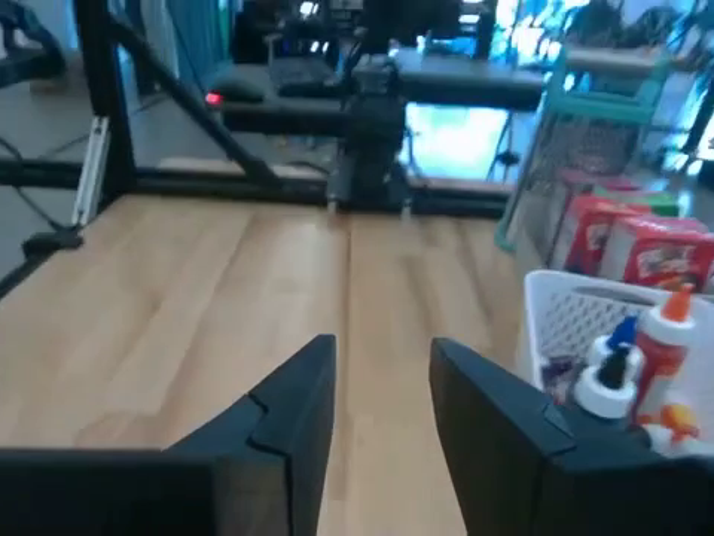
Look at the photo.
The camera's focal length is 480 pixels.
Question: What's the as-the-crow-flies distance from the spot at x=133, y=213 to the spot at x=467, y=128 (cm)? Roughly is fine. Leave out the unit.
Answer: 89

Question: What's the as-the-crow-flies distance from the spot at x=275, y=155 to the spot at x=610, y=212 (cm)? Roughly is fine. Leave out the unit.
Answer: 68

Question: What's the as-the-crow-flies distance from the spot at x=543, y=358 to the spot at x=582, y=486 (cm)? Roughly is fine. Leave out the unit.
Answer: 40

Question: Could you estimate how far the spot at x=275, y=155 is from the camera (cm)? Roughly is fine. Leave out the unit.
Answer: 97

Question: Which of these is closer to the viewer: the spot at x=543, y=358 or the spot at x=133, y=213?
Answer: spot at x=543, y=358

